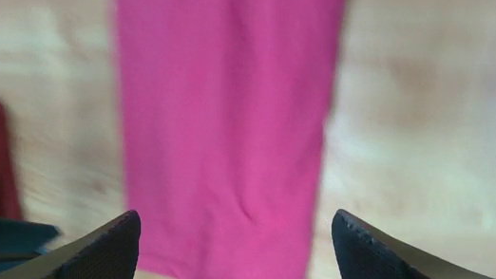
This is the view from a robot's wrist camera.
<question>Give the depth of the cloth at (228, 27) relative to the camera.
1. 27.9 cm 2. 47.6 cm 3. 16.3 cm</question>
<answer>1</answer>
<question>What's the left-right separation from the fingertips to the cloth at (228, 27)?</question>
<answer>0.8 cm left</answer>
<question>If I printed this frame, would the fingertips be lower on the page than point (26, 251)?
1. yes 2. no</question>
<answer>2</answer>
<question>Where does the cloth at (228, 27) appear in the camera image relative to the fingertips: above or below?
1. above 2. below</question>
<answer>1</answer>
